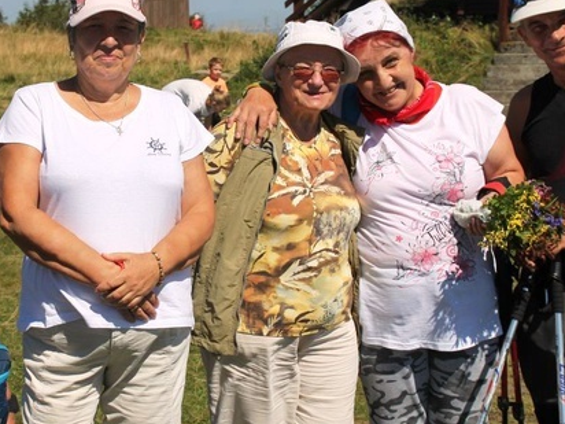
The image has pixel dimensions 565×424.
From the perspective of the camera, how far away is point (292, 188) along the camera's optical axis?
395 cm

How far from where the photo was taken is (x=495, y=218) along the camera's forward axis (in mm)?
3660

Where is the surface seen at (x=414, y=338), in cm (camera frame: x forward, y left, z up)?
(400, -52, -49)

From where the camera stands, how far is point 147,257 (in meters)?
3.37

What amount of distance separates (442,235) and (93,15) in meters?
1.55

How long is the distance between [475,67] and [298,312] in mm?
14060

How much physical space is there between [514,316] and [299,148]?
104cm

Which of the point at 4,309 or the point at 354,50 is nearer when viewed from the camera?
the point at 354,50

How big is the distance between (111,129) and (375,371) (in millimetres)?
1488

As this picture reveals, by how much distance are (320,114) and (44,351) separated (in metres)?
1.51

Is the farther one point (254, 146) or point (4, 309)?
point (4, 309)

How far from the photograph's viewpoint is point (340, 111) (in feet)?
13.9

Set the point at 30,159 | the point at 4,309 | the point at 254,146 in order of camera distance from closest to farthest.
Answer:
the point at 30,159, the point at 254,146, the point at 4,309

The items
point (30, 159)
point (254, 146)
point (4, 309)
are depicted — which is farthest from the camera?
point (4, 309)

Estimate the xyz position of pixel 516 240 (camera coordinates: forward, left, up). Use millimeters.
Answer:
(3648, -824, -103)

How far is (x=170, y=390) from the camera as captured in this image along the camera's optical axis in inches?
144

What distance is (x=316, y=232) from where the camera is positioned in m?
3.96

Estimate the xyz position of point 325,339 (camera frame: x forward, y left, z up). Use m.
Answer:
(4.08, -0.17, -0.51)

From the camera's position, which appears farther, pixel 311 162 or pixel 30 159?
pixel 311 162

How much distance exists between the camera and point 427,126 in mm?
3995

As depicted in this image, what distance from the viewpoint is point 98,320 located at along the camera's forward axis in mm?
3382

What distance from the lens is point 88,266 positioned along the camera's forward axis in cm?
328

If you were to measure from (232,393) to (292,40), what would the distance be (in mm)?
1396
